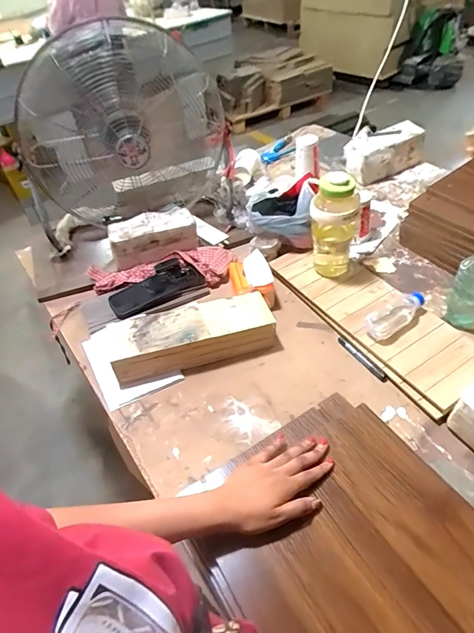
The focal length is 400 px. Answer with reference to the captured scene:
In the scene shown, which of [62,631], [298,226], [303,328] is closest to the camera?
[62,631]

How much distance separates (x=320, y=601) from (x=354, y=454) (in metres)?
0.203

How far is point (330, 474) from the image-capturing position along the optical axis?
1.889ft

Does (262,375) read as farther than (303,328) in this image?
No

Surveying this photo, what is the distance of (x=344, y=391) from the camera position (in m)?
0.803

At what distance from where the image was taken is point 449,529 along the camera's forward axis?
518 millimetres

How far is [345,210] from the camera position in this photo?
0.856 meters

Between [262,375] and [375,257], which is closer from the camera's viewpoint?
[262,375]

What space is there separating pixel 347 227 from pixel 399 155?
530 millimetres

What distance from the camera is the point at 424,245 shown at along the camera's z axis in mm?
1053

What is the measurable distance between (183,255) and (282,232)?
28.0 cm

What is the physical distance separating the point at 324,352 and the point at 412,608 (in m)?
0.489

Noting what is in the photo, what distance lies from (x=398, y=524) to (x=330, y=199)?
628mm

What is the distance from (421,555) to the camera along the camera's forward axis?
19.77 inches

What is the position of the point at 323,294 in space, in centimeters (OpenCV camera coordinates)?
(20.7, -5.4, 96.1)

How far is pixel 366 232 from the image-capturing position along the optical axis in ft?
3.628

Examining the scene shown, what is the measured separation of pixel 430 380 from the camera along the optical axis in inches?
29.63

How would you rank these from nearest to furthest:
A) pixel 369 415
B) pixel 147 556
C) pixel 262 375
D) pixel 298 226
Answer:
pixel 147 556 → pixel 369 415 → pixel 262 375 → pixel 298 226

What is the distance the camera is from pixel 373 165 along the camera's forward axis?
50.65 inches

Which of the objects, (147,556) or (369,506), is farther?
(369,506)

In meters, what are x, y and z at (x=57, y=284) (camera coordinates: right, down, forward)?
(-0.478, -0.084, 1.067)

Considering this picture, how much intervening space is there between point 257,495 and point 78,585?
1.092ft

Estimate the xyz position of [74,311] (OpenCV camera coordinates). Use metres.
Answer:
(-0.403, -0.013, 0.994)
